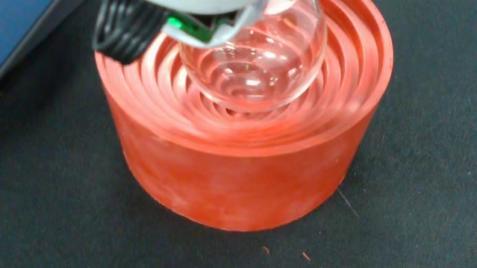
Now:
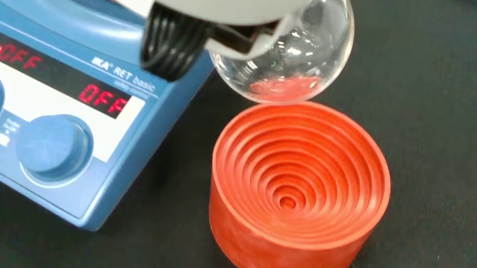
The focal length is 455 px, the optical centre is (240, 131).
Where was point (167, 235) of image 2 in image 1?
[55, 165]
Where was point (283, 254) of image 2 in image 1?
[212, 169]
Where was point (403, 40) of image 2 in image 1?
out of view
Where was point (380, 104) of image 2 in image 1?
out of view
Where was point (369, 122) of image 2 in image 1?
hidden
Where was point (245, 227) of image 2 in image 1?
[143, 128]
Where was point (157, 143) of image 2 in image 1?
[27, 25]
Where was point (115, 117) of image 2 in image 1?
out of view
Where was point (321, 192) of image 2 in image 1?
hidden
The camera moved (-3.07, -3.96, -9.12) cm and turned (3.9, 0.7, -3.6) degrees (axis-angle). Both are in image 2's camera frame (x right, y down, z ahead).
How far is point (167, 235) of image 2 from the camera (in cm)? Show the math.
Match in image 1: (55, 165)
Lens distortion: small
Without the rotation = (55, 165) rotated by (-3.9, -0.7, 3.6) degrees = (44, 185)
Disparity in x = 44 - 167 = -123 px
Pixels from centre = 44 - 240 = -196 px
Depth = (focal length * move right - pixels from centre * move ahead) / disparity = (455 * (-3.07) - (-196) * (-9.12)) / (-123) = (-1396.85 - 1787.52) / (-123) = -3184.37 / (-123) = 25.9 cm
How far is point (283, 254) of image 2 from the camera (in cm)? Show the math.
Match in image 1: (212, 169)
Lens distortion: small
Without the rotation = (212, 169) rotated by (-3.9, -0.7, 3.6) degrees = (203, 198)
Disparity in x = 203 - 283 = -80 px
Pixels from centre = 203 - 240 = -37 px
Depth = (focal length * move right - pixels from centre * move ahead) / disparity = (455 * (-3.07) - (-37) * (-9.12)) / (-80) = (-1396.85 - 337.44) / (-80) = -1734.29 / (-80) = 21.7 cm
